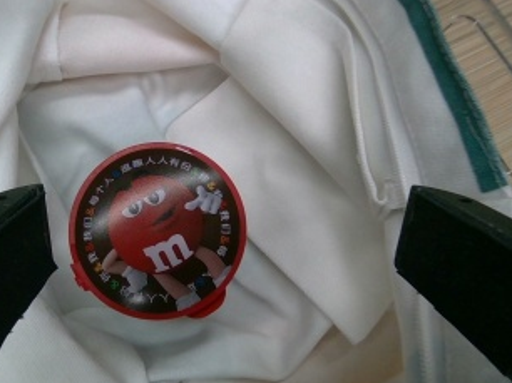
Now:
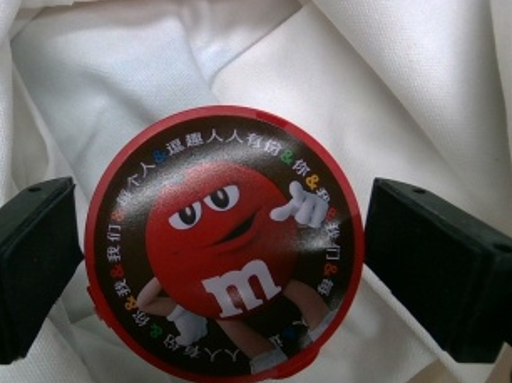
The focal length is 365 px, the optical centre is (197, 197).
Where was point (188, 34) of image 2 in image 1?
[147, 98]
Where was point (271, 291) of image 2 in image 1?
[187, 254]
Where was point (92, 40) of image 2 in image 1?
[76, 104]
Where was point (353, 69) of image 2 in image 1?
[267, 119]
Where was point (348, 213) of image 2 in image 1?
[235, 204]
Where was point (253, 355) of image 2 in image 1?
[177, 297]
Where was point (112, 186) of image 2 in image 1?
[87, 194]
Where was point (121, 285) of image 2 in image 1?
[92, 255]
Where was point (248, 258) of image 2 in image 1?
[171, 233]
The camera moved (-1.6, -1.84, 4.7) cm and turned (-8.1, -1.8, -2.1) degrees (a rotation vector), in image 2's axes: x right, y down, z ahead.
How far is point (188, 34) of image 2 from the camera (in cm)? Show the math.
In image 1: (147, 98)
Lens distortion: small
With the camera's turn undone = (147, 98) rotated by (8.1, 1.8, 2.1) degrees = (161, 39)
Shift in x = 161 - 188 = -27 px
Pixels from centre = 161 - 197 = -36 px
Depth = (focal length · move right - pixels from centre · move ahead) / shift = (365 · (-1.6) - (-36) · 4.7) / (-27) = (-584 - (-169.2)) / (-27) = -414.8 / (-27) = 15.4 cm
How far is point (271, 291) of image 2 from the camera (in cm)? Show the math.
In image 1: (187, 254)
Lens distortion: small
With the camera's turn undone = (187, 254) rotated by (8.1, 1.8, 2.1) degrees = (197, 202)
Shift in y = 202 - 291 = -89 px
Pixels from centre = 202 - 197 = 5 px
Depth = (focal length · move down - pixels from centre · move ahead) / shift = (365 · (-1.84) - 5 · 4.7) / (-89) = (-671.6 - 23.5) / (-89) = -695.1 / (-89) = 7.8 cm
